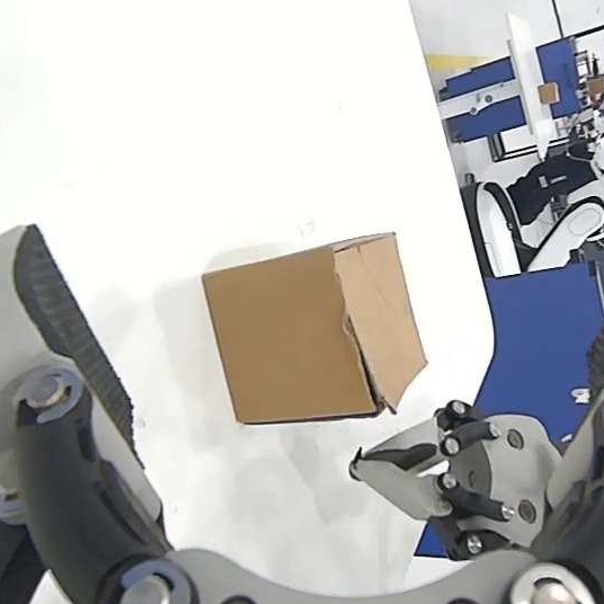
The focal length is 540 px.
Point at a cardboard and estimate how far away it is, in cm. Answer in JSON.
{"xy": [319, 328], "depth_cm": 25.7}
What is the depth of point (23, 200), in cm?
20.4
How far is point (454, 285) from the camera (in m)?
0.656
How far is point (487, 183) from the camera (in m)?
2.687
